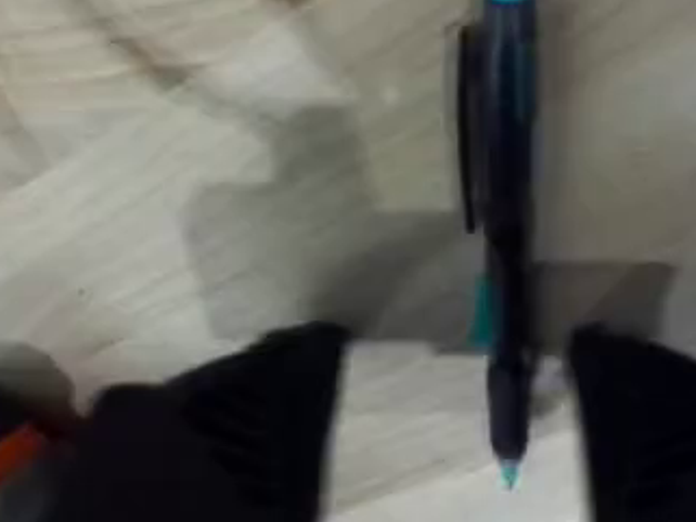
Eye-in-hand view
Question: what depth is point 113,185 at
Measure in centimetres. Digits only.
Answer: 18.5

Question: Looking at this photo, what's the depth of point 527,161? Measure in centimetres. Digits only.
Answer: 16.1

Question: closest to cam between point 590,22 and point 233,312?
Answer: point 590,22

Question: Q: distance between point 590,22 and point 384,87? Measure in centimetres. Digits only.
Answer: 4.2

